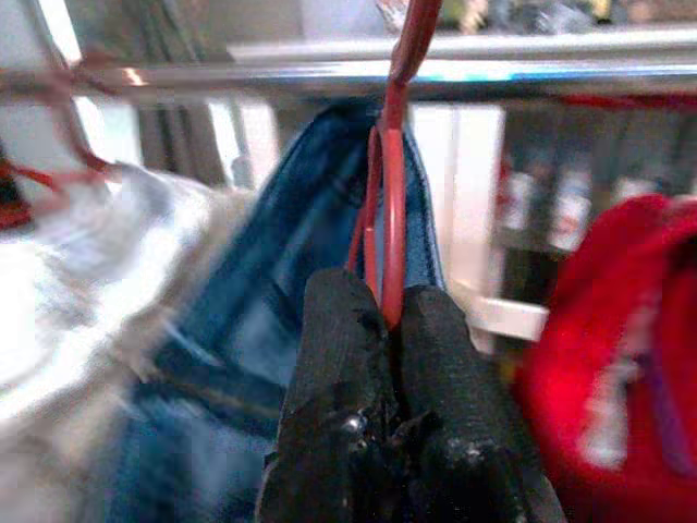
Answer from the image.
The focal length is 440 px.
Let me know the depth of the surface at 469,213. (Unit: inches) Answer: 28.0
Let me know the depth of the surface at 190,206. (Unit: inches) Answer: 11.3
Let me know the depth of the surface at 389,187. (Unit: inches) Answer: 3.4
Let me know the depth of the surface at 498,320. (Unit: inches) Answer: 30.7
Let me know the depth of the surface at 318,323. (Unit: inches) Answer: 2.8
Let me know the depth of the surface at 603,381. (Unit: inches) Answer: 9.8
